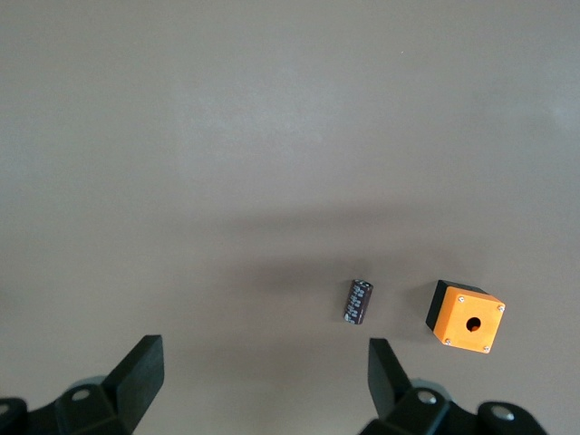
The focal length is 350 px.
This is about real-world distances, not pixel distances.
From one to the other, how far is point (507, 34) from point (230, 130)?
1.359 feet

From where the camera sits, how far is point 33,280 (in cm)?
53.6

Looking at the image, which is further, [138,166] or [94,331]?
[94,331]

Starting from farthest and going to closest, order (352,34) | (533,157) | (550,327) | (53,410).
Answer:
(550,327) → (533,157) → (352,34) → (53,410)

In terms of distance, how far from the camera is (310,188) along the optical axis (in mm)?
521

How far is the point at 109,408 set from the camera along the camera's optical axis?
0.106 m

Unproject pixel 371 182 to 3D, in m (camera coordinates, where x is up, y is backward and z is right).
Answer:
(0.054, -0.521, 0.117)

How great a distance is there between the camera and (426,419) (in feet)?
0.313

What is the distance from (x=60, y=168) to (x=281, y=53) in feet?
1.188

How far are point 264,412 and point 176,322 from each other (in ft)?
0.693

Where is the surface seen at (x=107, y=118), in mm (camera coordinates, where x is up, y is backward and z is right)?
(145, -500, -266)

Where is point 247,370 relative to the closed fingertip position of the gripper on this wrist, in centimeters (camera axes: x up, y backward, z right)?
(-18.5, -40.2, -6.1)

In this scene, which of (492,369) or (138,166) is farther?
(492,369)

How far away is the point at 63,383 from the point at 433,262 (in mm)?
623

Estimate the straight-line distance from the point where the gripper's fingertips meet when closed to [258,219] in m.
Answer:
0.370

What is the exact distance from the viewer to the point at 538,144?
20.31 inches

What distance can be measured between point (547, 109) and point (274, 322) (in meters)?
0.518

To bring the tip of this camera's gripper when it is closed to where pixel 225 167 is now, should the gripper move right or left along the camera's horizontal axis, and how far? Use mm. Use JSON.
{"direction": "left", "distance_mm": 87}

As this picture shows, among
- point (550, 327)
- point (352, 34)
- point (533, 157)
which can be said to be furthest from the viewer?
point (550, 327)

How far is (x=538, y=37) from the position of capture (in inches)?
19.38

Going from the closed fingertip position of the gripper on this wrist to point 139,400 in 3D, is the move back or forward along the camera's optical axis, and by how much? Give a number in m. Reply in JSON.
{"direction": "back", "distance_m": 0.036}

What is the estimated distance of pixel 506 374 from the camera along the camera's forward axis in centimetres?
57.4

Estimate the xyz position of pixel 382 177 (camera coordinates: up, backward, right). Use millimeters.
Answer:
(62, -520, 134)

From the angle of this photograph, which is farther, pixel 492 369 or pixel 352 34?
pixel 492 369

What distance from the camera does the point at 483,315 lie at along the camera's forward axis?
0.490 metres

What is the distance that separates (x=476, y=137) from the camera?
20.18 inches

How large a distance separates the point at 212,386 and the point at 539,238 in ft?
1.867
